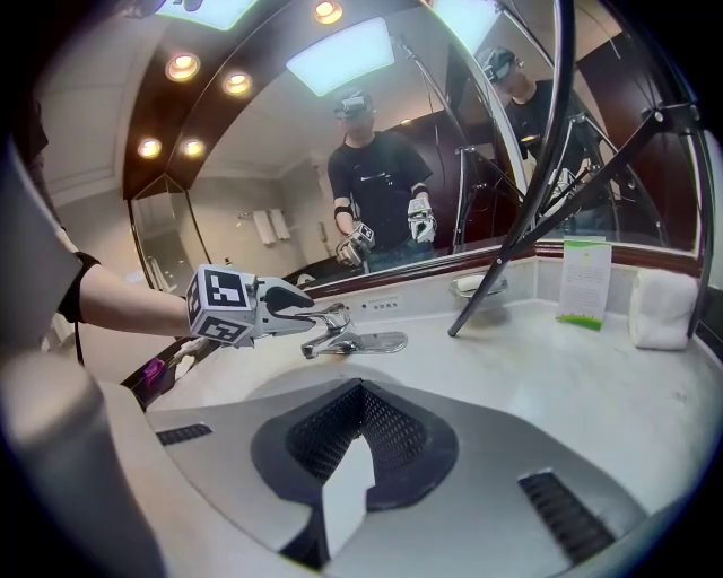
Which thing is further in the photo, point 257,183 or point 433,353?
point 257,183

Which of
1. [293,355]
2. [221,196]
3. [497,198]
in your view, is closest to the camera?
[293,355]

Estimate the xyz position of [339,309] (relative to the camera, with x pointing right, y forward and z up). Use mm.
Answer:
(-51, 357, -37)

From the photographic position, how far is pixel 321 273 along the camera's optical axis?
2.14m

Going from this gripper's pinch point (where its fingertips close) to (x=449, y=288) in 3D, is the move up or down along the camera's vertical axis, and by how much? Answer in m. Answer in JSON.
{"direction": "up", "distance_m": 0.062}

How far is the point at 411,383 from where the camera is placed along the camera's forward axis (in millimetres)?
249

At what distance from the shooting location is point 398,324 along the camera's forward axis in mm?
414

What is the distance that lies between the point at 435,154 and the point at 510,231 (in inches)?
46.08

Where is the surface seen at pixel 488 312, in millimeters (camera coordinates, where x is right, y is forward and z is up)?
(275, 326, -44)

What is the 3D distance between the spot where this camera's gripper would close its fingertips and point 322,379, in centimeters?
26.0

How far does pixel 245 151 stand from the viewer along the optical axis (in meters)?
1.19

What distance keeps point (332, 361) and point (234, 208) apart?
180.9 centimetres

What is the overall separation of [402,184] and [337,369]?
894 mm

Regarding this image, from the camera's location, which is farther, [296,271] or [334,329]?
[296,271]

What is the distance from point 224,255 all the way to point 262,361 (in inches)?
51.25

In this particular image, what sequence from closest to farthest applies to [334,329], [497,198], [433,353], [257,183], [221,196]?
[433,353] → [334,329] → [497,198] → [221,196] → [257,183]

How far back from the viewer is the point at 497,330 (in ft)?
0.89

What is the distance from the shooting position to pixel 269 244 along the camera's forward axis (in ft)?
5.39

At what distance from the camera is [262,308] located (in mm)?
240

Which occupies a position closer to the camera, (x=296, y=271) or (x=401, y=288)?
(x=401, y=288)

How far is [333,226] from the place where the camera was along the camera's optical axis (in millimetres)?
1872

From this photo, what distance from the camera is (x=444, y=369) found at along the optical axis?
9.80 inches

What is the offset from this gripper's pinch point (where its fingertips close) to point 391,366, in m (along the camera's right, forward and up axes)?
(0.059, 0.193, -0.084)

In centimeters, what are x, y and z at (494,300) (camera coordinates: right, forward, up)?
(29.3, 32.8, -1.9)

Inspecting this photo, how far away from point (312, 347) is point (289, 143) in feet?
6.85

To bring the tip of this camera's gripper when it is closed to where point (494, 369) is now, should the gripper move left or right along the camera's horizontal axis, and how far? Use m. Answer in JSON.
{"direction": "right", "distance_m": 0.204}

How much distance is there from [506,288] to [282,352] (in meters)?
0.57
